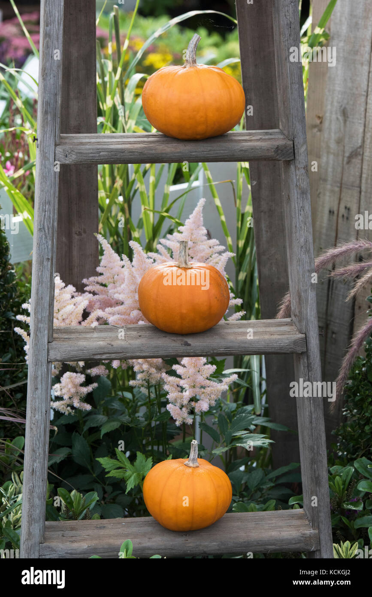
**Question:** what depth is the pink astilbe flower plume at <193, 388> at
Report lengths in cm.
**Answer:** Approximately 149.2 cm

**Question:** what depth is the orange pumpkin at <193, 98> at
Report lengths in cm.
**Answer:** Approximately 129.4 cm

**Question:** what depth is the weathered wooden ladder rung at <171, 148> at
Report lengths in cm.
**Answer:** Approximately 130.2 cm

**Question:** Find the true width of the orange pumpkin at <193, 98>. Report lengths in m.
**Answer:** Approximately 0.147 m

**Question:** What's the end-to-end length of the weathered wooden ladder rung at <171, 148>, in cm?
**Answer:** Approximately 33.5 cm

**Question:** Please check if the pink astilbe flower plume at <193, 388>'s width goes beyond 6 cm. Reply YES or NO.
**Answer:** YES

